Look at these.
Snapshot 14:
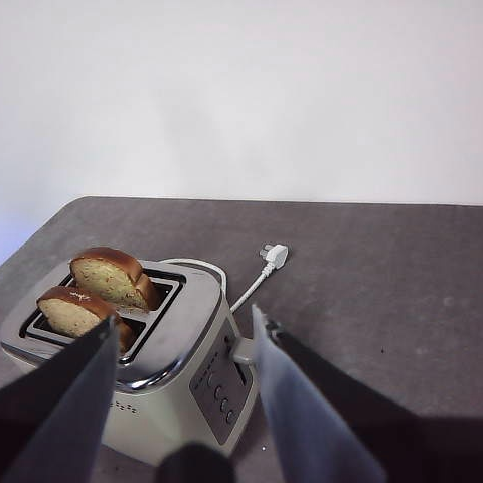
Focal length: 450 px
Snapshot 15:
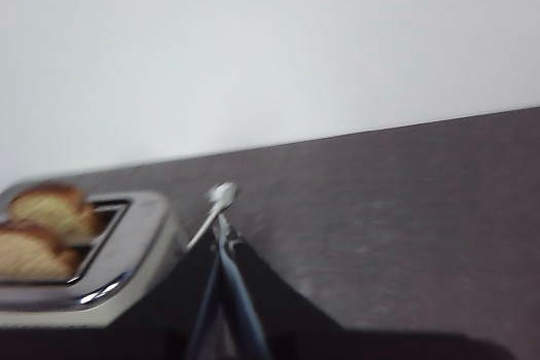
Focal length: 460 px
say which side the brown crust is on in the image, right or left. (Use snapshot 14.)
Left.

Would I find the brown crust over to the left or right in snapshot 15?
Left.

